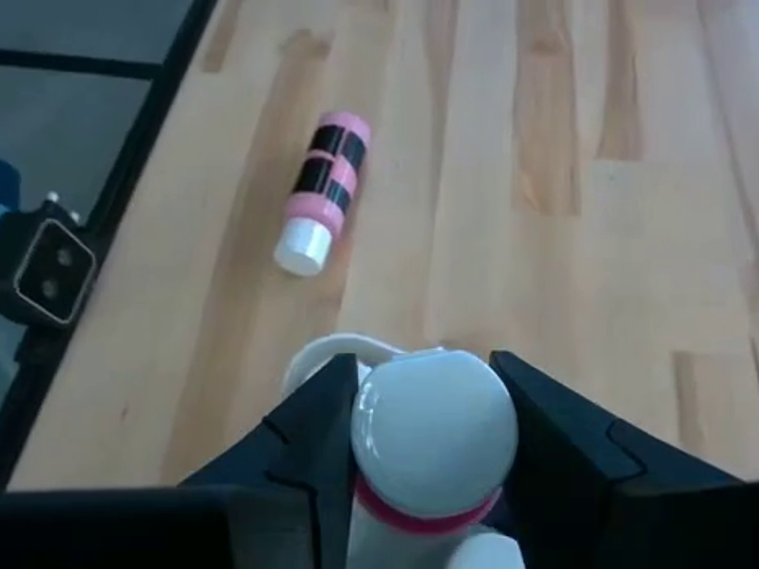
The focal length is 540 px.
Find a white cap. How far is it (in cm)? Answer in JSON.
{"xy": [435, 416], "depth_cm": 8.5}
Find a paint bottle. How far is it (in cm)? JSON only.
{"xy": [326, 185], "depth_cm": 29.1}
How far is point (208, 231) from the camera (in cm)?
31.6
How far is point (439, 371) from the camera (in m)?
0.088
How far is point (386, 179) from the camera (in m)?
0.334
